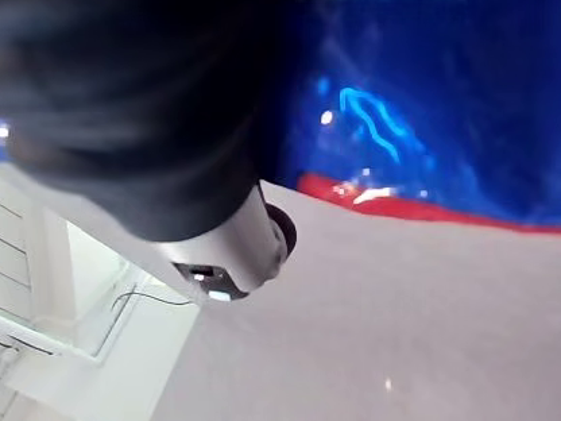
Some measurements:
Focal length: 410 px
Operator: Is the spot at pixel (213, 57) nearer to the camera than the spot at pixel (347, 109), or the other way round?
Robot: The spot at pixel (213, 57)
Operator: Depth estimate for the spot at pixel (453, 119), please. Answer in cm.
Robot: About 8.3 cm
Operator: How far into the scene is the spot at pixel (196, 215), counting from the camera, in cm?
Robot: About 9.3 cm
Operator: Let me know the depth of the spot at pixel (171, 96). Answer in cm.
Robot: About 6.9 cm
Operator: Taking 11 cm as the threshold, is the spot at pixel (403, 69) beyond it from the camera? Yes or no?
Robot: No
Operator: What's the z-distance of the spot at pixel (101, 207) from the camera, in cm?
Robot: About 9.4 cm
